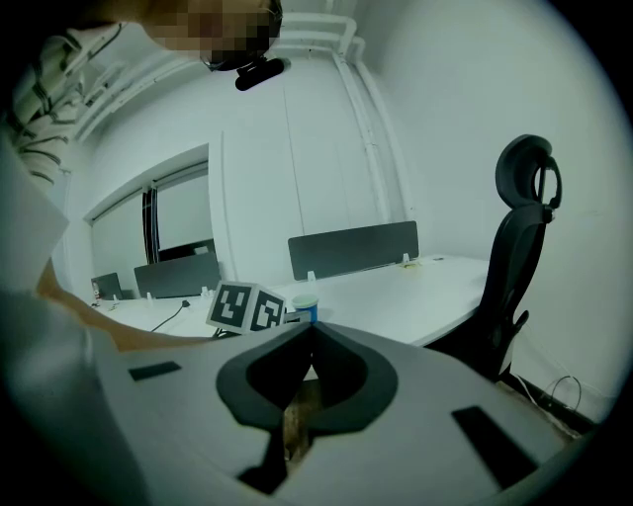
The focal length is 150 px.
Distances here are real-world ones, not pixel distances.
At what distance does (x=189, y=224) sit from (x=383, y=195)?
4.664 feet

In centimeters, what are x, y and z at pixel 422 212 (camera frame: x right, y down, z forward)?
(73.6, -26.3, 87.8)

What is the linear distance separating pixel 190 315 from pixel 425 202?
148.4 centimetres

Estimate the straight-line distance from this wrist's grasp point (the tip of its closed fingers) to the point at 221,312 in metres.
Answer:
0.13

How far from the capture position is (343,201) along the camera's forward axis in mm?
918

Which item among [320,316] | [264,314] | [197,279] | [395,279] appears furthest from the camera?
[197,279]

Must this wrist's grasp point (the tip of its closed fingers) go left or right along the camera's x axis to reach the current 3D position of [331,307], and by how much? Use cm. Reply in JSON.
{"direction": "right", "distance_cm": 6.3}

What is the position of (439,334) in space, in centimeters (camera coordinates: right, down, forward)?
(28.3, 18.9, 25.5)

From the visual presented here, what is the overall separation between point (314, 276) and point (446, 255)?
2.857ft

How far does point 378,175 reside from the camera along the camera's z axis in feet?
2.77

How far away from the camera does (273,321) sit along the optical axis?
0.19 metres

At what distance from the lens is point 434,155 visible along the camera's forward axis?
0.72 metres

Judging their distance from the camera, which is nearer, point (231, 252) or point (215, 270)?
point (215, 270)

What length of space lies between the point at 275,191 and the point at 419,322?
931 mm

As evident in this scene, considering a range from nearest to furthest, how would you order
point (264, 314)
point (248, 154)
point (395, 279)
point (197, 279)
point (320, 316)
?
point (264, 314) < point (320, 316) < point (395, 279) < point (197, 279) < point (248, 154)

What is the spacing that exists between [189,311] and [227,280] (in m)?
0.33

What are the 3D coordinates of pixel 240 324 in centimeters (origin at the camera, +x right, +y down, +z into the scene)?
(-8.4, 8.4, 15.1)

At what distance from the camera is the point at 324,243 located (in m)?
0.80

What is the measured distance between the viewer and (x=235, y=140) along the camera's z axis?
0.81 m

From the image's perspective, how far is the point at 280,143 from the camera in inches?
33.44

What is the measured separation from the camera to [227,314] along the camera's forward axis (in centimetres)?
16.0

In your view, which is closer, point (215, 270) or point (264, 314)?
point (264, 314)

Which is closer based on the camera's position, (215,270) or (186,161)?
(215,270)

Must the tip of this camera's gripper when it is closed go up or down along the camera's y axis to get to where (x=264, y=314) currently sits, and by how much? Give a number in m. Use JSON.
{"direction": "down", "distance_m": 0.028}

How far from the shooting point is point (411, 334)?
0.27 m

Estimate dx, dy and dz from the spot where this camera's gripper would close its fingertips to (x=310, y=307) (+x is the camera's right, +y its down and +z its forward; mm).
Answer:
(-5, 92, 264)

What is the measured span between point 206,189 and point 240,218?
48.2 centimetres
